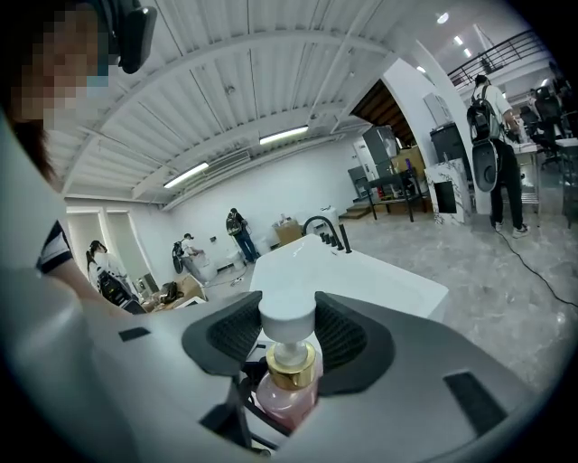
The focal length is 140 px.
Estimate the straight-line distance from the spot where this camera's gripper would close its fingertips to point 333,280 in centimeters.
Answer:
63.0

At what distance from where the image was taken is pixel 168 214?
345.1cm

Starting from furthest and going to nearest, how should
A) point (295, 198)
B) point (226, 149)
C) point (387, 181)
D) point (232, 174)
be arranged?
point (295, 198), point (232, 174), point (226, 149), point (387, 181)

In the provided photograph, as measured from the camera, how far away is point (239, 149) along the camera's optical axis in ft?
10.089

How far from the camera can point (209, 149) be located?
7.540ft

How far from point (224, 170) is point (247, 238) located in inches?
76.09

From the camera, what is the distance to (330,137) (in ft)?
12.613

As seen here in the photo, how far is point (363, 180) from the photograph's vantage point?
4.315 m

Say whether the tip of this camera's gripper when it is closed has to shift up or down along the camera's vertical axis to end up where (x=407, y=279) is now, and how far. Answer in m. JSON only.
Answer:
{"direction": "down", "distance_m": 0.153}

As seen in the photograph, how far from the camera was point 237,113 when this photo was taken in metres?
1.980

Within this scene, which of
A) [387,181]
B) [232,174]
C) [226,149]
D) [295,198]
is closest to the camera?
[387,181]

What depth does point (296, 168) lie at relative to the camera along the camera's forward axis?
13.338ft

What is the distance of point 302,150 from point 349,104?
1962mm

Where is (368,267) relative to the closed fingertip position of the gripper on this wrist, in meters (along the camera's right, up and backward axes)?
(0.408, -0.157, -0.481)

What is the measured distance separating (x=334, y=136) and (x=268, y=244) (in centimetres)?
398.2

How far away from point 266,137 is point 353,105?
2282 mm

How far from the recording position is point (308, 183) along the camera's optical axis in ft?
13.572

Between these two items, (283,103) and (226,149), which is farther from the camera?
(226,149)

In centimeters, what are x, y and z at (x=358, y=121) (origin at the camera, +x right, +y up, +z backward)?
(234.7, 334.2, -347.5)

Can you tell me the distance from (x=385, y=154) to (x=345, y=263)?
3.193m

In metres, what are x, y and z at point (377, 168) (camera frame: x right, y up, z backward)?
(2.289, 1.400, -2.891)

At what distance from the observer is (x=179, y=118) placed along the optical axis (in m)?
1.406

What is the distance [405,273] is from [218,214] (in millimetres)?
4219

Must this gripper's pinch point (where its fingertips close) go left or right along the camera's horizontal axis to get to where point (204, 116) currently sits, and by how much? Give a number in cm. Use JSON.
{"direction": "left", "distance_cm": 134.5}

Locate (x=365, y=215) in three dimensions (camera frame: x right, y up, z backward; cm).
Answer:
(221.3, 24.5, -350.4)

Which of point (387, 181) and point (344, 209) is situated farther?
point (344, 209)
